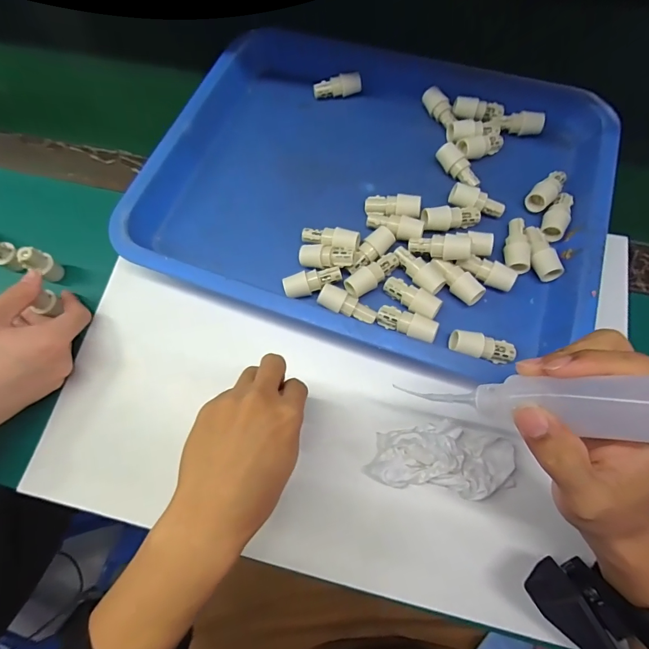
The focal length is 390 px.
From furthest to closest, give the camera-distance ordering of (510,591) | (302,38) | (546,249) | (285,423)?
(302,38) → (546,249) → (510,591) → (285,423)

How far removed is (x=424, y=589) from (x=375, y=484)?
8.4 centimetres

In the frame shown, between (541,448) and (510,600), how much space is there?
7.29 inches

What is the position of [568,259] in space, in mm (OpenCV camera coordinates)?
(225, -60, 357)

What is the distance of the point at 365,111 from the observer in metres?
0.452

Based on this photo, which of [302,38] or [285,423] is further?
[302,38]

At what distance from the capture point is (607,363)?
0.188 meters

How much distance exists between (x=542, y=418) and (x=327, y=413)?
0.188 meters

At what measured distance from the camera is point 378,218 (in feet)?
1.222

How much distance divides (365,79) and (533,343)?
14.17 inches

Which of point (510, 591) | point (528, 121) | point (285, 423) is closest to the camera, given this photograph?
point (285, 423)

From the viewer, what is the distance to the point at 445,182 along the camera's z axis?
1.330 feet

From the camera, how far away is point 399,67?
1.525 ft

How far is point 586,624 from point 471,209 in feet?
1.076

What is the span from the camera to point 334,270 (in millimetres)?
354

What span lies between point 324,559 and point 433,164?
0.391m

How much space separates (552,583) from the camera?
9.85 inches

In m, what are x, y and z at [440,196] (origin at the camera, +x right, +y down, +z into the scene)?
(0.121, -0.133, 0.401)

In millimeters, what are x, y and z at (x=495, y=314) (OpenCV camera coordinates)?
(159, -9, 359)

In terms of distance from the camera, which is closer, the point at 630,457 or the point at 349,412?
the point at 630,457

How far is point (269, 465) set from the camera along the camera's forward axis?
22.9 cm

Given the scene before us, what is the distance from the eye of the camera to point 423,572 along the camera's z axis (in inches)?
12.08

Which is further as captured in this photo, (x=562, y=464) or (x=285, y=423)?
(x=285, y=423)
